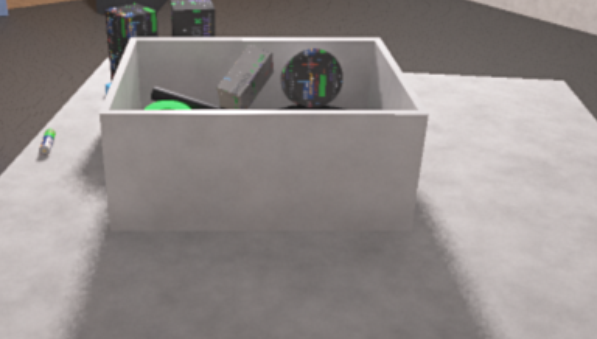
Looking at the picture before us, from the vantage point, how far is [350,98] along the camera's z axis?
1134 mm

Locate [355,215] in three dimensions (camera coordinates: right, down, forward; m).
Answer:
(0.074, 0.060, 0.898)

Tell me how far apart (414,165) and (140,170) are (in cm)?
34.6

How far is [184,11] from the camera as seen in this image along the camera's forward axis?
1111 mm

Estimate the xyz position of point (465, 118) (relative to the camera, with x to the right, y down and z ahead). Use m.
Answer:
(0.300, -0.092, 1.255)

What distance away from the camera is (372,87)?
1.11 m

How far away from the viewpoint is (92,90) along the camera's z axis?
4.257 ft

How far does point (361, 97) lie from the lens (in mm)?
1134

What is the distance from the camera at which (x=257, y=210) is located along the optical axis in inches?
34.69

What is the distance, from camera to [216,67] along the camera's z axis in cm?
108.5

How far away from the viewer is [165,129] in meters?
0.81

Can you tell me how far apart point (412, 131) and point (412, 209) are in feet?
0.37

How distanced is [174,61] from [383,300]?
0.52 metres

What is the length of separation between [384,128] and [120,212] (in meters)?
0.35
